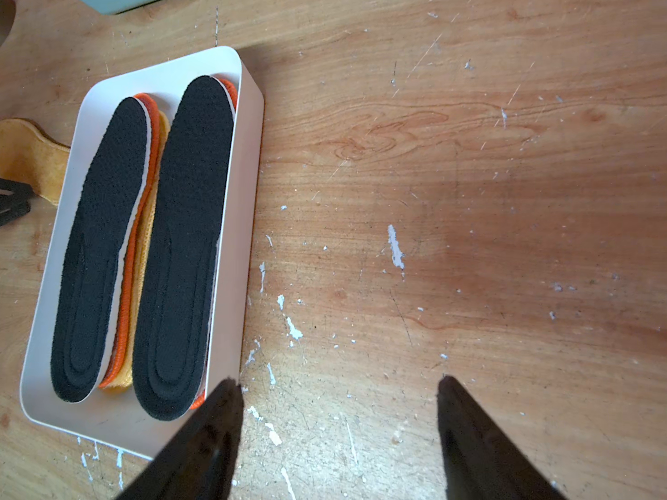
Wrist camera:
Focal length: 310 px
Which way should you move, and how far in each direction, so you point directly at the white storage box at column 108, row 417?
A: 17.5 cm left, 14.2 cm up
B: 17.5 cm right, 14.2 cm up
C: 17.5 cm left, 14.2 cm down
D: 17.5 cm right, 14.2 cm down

C

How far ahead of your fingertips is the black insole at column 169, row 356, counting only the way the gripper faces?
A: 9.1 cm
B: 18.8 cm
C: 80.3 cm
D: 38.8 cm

A

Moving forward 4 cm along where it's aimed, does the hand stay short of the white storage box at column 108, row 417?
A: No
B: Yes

B

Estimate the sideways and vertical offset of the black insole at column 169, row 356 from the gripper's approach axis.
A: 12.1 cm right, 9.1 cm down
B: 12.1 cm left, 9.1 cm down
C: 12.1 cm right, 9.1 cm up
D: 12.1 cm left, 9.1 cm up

B

